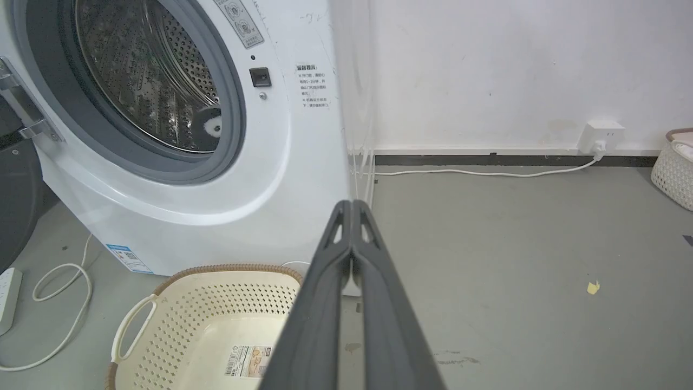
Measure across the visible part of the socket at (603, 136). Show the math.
True span ≈ 11.8 cm
Edges: (581, 136), (624, 137)
Span in the image = √((624 − 581)² + (137 − 136)²) = 43 px
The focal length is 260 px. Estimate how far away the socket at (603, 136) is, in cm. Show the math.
Distance = focal length × true span / span in the image = 260 × 11.8 / 43 = 71.3 cm
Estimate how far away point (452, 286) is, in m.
0.595
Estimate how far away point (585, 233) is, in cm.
66.0
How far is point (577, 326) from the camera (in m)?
0.498
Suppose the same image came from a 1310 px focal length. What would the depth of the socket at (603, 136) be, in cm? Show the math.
Distance = focal length × true span / span in the image = 1310 × 11.8 / 43 = 359.5 cm
